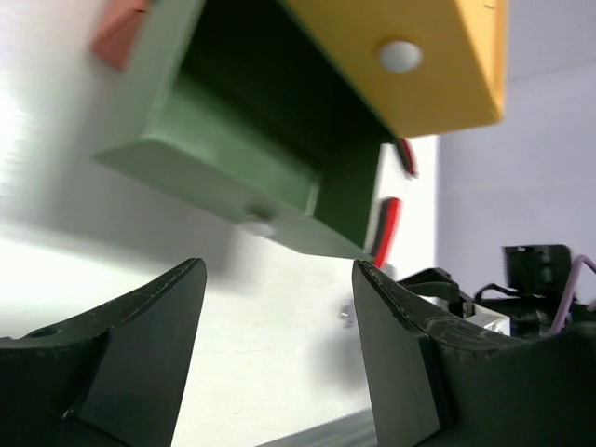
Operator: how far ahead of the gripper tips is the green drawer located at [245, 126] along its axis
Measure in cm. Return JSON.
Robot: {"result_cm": 13.5}
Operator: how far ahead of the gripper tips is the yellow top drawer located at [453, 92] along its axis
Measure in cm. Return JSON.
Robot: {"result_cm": 13.0}
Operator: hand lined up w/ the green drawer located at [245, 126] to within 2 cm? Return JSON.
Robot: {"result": false}
